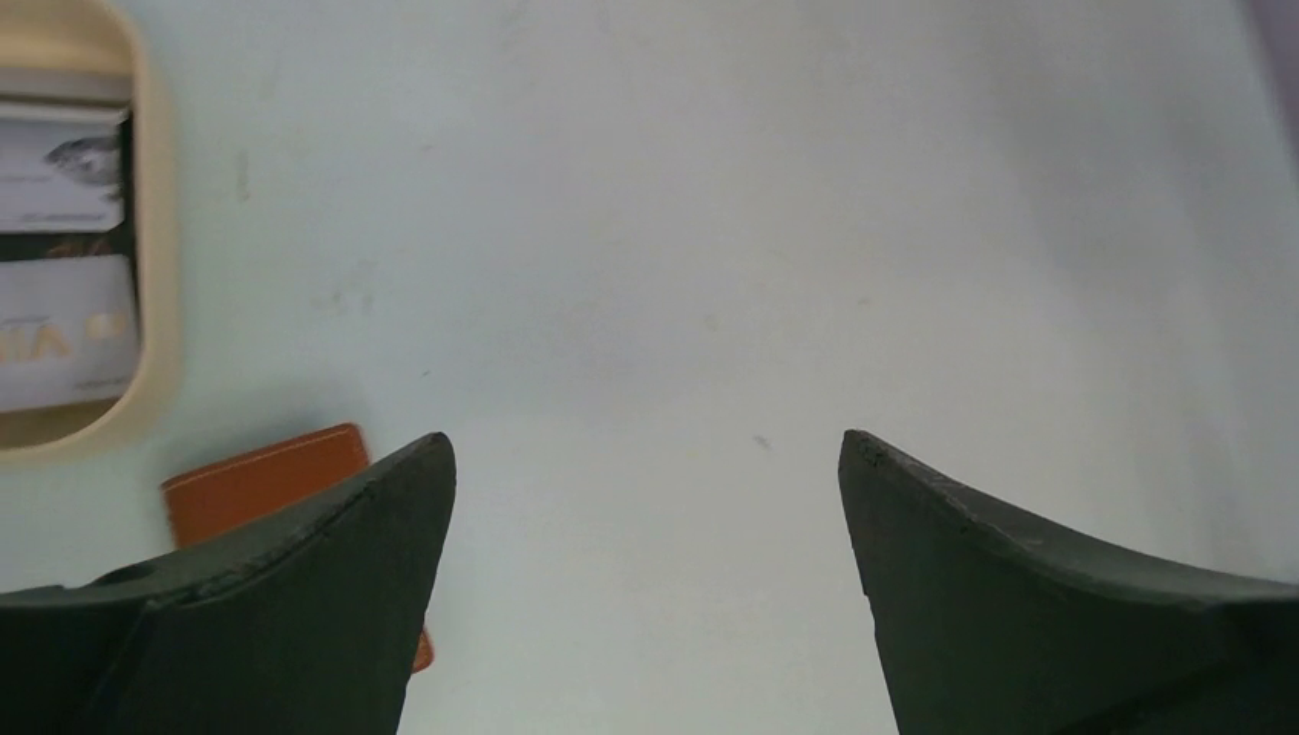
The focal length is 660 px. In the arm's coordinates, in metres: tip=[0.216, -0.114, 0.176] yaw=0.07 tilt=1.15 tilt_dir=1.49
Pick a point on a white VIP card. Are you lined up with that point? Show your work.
White VIP card: at (69, 333)
Spot straight below the gripper: (534, 495)
Gap right in the picture ≈ -0.182 m
Gap up in the picture ≈ 0.056 m
Picture right, in the arm's axes = (cos(yaw), sin(yaw)) = (cos(0.07), sin(0.07)) = (0.998, 0.070)
Picture up, in the arm's axes = (-sin(yaw), cos(yaw)) = (-0.070, 0.998)
Move = gap right · picture right + gap up · picture up = -0.182 · (0.998, 0.070) + 0.056 · (-0.070, 0.998) = (-0.186, 0.043) m
Target = tip + move = (0.216, -0.114) + (-0.186, 0.043) = (0.030, -0.071) m
Length of the move = √((-0.186)² + 0.043²) = 0.191 m
Lined up (within 0.02 m)? 0.191 ≥ 0.02, so no
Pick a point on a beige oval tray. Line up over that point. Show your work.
Beige oval tray: at (60, 34)
Spot straight below the gripper: (534, 495)
Gap right in the picture ≈ -0.202 m
Gap up in the picture ≈ 0.178 m
Picture right, in the arm's axes = (cos(yaw), sin(yaw)) = (cos(0.07), sin(0.07)) = (0.998, 0.070)
Picture up, in the arm's axes = (-sin(yaw), cos(yaw)) = (-0.070, 0.998)
Move = gap right · picture right + gap up · picture up = -0.202 · (0.998, 0.070) + 0.178 · (-0.070, 0.998) = (-0.214, 0.164) m
Target = tip + move = (0.216, -0.114) + (-0.214, 0.164) = (0.002, 0.050) m
Length of the move = √((-0.214)² + 0.164²) = 0.270 m
Lined up to begin with (within 0.02 m)? 0.270 ≥ 0.02, so no
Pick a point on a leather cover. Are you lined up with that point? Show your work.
Leather cover: at (241, 489)
Spot straight below the gripper: (534, 495)
Gap right in the picture ≈ -0.117 m
Gap up in the picture ≈ -0.001 m
Picture right, in the arm's axes = (cos(yaw), sin(yaw)) = (cos(0.07), sin(0.07)) = (0.998, 0.070)
Picture up, in the arm's axes = (-sin(yaw), cos(yaw)) = (-0.070, 0.998)
Move = gap right · picture right + gap up · picture up = -0.117 · (0.998, 0.070) + (-0.001) · (-0.070, 0.998) = (-0.117, -0.009) m
Target = tip + move = (0.216, -0.114) + (-0.117, -0.009) = (0.099, -0.123) m
Length of the move = √((-0.117)² + (-0.009)²) = 0.117 m
Lined up (within 0.02 m)? 0.117 ≥ 0.02, so no
